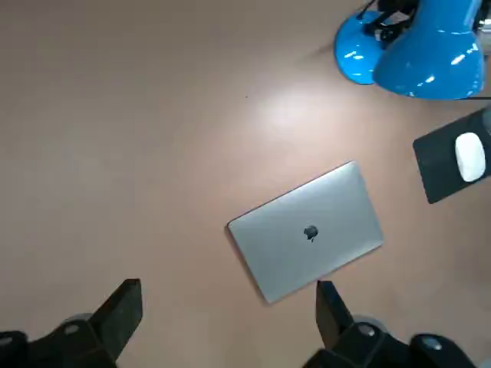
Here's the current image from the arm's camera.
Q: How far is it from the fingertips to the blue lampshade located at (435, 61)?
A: 31.5 centimeters
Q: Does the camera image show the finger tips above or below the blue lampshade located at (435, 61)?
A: below
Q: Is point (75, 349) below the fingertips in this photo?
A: yes
